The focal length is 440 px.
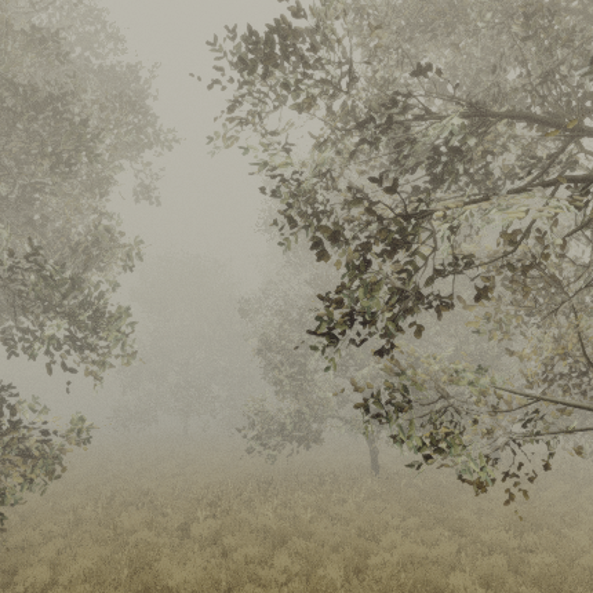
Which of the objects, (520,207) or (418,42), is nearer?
(520,207)

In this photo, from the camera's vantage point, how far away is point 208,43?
15.5 ft

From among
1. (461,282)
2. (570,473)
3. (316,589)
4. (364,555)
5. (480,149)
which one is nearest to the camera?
(480,149)

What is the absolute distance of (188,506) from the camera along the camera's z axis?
12755mm

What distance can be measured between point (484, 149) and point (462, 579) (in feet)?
22.4

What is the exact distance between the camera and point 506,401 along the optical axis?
240 inches

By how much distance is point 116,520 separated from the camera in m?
11.8

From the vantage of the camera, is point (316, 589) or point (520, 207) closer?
point (520, 207)

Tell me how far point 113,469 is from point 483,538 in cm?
1881

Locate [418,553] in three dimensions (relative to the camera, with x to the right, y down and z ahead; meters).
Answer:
(2.32, 4.83, 9.03)

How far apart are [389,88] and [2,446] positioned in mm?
10076

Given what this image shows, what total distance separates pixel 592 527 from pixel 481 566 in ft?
15.2

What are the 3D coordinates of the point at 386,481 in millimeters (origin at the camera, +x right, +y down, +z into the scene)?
(3213, 6506, 16650)

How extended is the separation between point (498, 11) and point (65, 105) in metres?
7.48

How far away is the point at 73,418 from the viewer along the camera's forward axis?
10.2 metres

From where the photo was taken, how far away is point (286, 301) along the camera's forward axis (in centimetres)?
2290

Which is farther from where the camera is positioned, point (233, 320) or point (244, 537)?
point (233, 320)

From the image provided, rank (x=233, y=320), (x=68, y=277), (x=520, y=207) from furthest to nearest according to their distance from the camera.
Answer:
(x=233, y=320)
(x=68, y=277)
(x=520, y=207)

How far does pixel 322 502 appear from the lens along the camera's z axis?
13.4 meters

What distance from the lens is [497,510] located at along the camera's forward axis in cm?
1198
